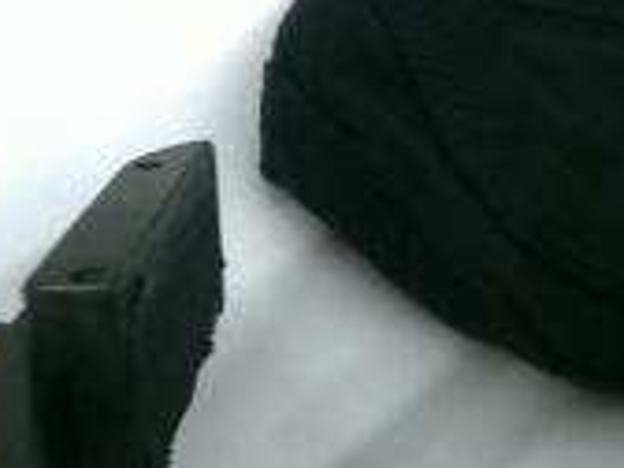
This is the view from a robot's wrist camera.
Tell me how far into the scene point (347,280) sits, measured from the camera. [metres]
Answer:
0.121
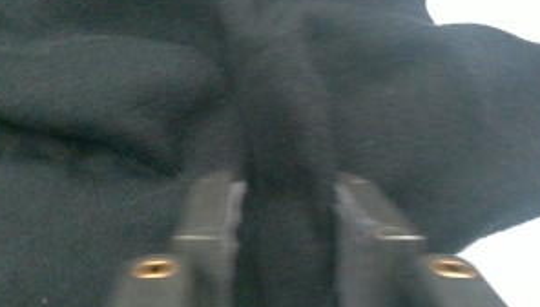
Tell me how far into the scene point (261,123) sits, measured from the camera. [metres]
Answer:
0.117
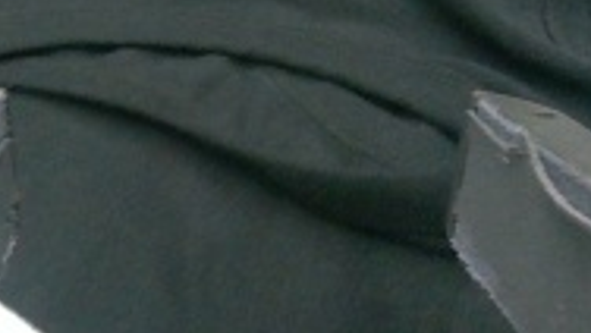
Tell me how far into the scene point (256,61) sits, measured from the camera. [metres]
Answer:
0.217
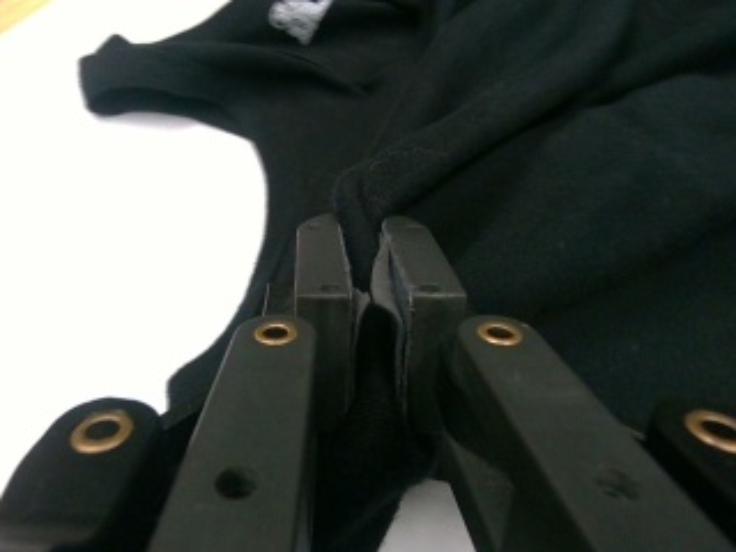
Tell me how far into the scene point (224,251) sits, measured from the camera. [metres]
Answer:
0.191
